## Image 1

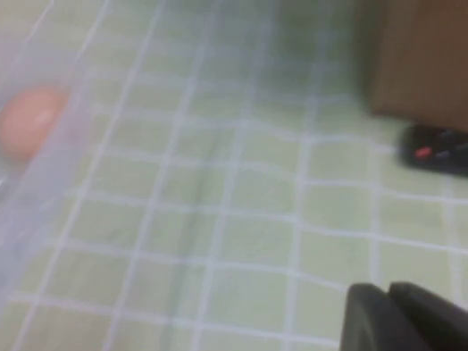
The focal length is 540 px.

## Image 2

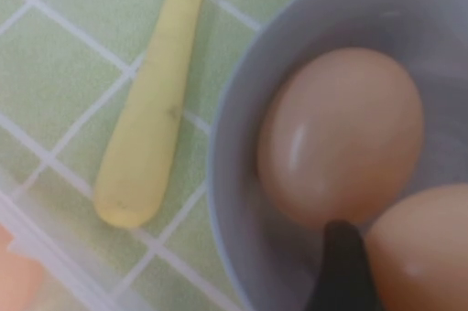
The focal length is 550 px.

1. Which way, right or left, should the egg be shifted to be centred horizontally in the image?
Left
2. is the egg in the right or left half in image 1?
Left
